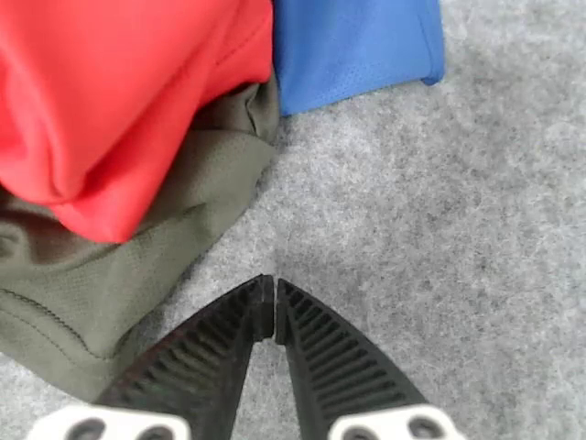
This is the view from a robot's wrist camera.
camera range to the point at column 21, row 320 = 13cm
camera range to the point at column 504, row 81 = 15cm
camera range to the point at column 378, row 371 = 9cm
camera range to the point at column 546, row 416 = 14cm
